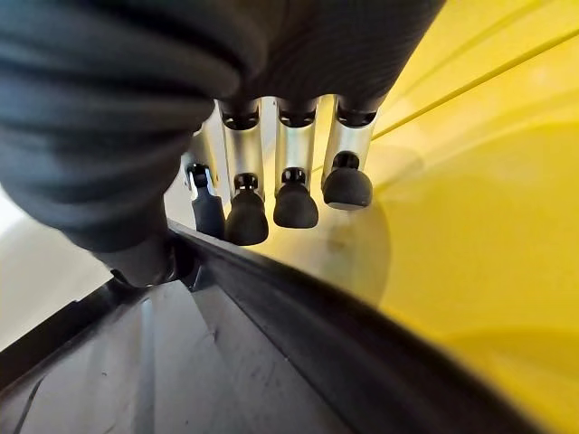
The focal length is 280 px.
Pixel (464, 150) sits 0.13 meters from the camera.
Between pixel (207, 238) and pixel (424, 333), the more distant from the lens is pixel (424, 333).
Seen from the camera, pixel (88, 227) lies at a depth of 0.07 meters.
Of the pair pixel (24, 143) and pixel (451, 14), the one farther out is pixel (451, 14).
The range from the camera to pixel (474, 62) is 0.14 meters.
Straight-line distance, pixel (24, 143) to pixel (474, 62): 0.19 meters.
